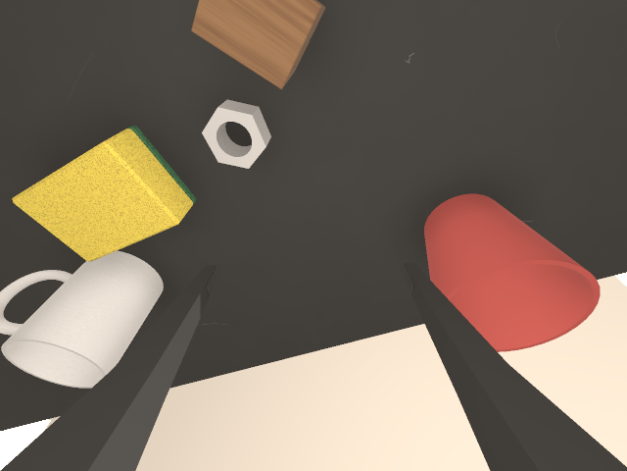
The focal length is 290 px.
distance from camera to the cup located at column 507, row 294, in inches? 8.8 inches
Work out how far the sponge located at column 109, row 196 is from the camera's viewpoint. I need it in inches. 8.4 inches
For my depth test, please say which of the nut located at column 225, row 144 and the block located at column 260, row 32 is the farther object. the nut
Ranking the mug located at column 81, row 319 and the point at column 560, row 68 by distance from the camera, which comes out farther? the mug located at column 81, row 319
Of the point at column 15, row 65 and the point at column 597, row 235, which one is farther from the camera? the point at column 597, row 235
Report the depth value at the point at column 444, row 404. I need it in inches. 18.4 inches
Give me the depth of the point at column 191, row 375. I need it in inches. 18.3 inches
